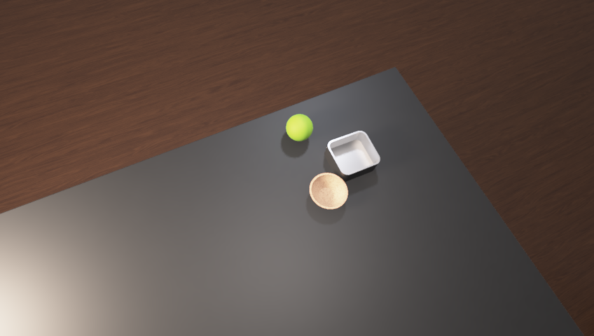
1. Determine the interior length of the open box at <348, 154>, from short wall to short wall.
102 mm
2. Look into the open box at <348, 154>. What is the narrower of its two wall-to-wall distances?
91 mm
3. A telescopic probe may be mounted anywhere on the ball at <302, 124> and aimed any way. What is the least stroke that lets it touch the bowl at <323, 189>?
98 mm
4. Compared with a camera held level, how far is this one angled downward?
63°
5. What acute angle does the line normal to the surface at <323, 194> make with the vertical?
1°
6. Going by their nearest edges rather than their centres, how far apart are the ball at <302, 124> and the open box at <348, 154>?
49 mm
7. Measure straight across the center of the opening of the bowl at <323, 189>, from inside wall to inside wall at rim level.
84 mm
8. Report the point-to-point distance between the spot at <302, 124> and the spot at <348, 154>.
146 mm
